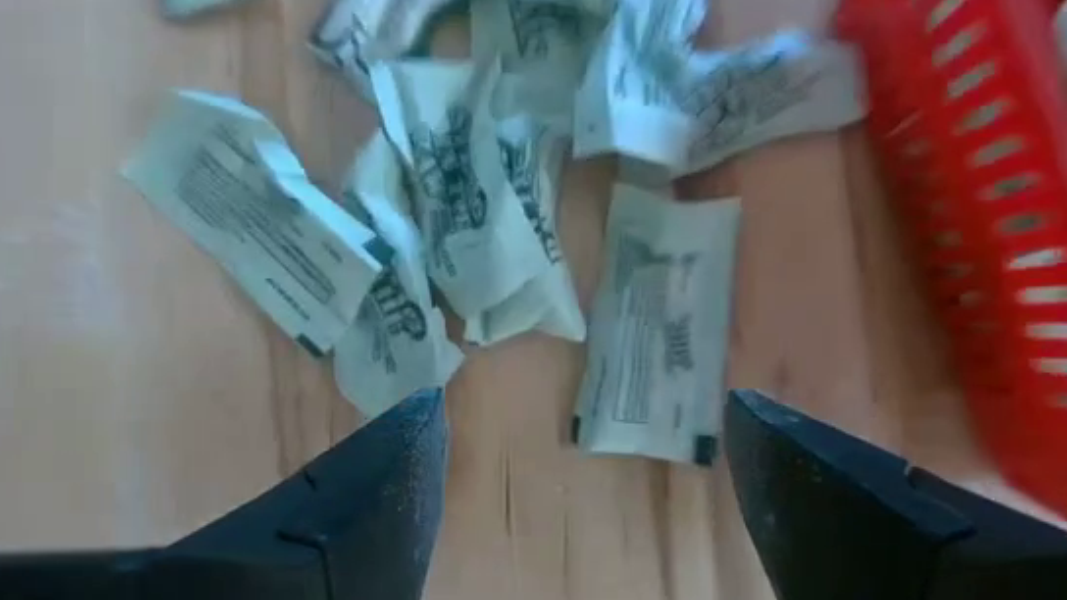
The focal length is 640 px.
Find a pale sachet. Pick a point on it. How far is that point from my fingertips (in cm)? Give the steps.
Where the fingertips would meet: pixel (595, 413), depth ≈ 10.9 cm
Pale sachet: pixel (652, 387), depth ≈ 14.6 cm
Ahead = object depth - fingertip depth = 14.6 - 10.9 = 3.7 cm
Right of the fingertips ≈ 1.7 cm
Down from the fingertips ≈ 0.0 cm
Distance = √(ahead² + right² + down²) = √(3.7² + 1.7² + 0.0²) = 4.1 cm
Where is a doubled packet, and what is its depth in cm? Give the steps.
Position in the image: (434, 95)
Opposite edges: (433, 61), (493, 305)
Apparent size = √((493 - 433)² + (305 - 61)²) = 251 px
Actual size ≈ 5.8 cm
Distance = focal length × actual size / apparent size = 640 × 5.8 / 251 = 14.8 cm
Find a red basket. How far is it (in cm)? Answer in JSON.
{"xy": [979, 124], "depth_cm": 11.9}
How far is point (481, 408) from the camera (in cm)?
14.6
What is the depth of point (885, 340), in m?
0.157
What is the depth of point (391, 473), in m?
0.076
